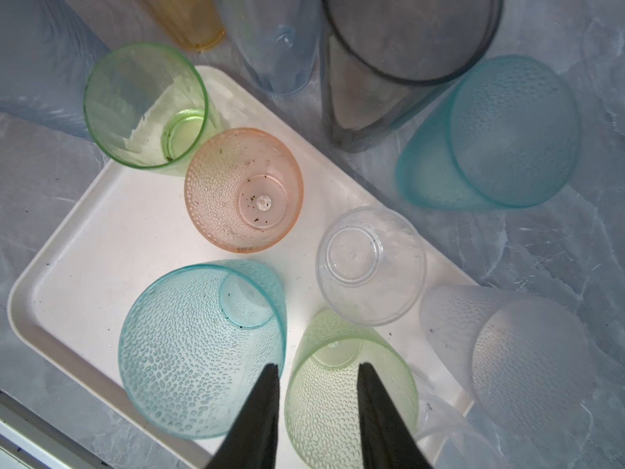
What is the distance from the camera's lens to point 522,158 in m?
0.144

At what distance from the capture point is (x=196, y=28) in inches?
8.56

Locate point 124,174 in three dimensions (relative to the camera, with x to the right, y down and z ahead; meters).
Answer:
(-0.167, -0.051, 0.241)

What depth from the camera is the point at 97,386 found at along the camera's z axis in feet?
0.772

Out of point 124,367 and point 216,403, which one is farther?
point 216,403

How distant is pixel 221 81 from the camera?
9.34 inches

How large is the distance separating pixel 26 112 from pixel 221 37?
157 millimetres

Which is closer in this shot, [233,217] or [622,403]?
[233,217]

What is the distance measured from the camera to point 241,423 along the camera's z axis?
2.76 inches

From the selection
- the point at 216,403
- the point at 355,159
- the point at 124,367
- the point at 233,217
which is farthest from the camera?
the point at 355,159

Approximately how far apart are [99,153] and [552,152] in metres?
0.345

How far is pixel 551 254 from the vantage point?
0.259 metres

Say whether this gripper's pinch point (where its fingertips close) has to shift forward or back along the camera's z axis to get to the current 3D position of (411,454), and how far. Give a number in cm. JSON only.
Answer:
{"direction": "back", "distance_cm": 3.7}

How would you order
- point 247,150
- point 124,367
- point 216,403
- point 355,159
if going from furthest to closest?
point 355,159 → point 247,150 → point 216,403 → point 124,367

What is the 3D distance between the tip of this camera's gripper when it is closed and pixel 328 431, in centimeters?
10.2

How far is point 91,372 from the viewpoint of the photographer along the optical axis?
9.43 inches

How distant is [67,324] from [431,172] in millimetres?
320

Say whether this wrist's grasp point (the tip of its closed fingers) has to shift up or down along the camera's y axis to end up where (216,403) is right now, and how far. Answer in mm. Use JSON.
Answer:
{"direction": "down", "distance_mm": 41}

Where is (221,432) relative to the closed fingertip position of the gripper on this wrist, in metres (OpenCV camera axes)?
(-0.046, 0.041, 0.036)

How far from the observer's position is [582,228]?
0.852ft

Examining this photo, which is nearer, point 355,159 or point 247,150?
point 247,150

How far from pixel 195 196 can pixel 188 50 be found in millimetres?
156

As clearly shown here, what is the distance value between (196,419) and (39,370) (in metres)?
0.209

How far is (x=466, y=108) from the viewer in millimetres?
139

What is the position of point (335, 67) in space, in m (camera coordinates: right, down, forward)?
(0.012, -0.078, 0.128)

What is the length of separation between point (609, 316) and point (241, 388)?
1.189 ft

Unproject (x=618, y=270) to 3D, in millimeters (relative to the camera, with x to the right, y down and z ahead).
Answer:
(318, 35, 261)
